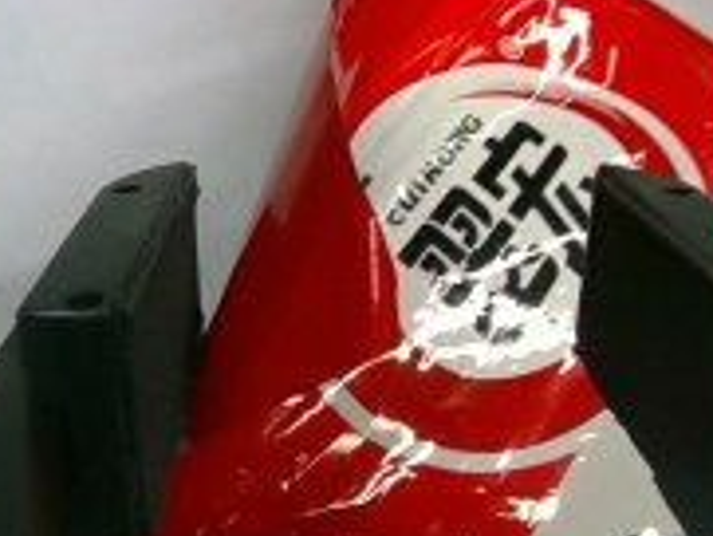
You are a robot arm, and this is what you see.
Using depth, how far is the red packet seen at column 490, row 313 from the surface at column 321, row 254? -> About 2.9 centimetres.
Give me the range from the camera to the red packet seen at column 490, row 313. -> About 13.6 centimetres.
Could you work out the distance between the surface at column 155, row 37 and the surface at column 707, row 80? -> About 10.7 centimetres.
I want to know how far the surface at column 285, row 407 is from the camera. -> About 11.2 centimetres.
From the surface at column 155, row 132, how far is the surface at column 21, row 423? -> About 8.5 centimetres.
Estimate the distance from the camera to the surface at column 573, row 273. -> About 14.2 centimetres.
